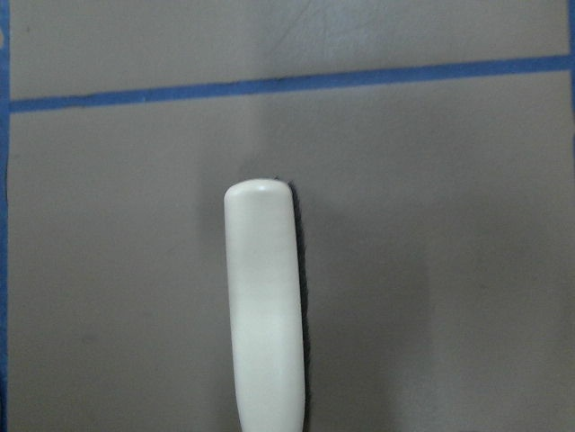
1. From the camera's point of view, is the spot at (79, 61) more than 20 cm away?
Yes.
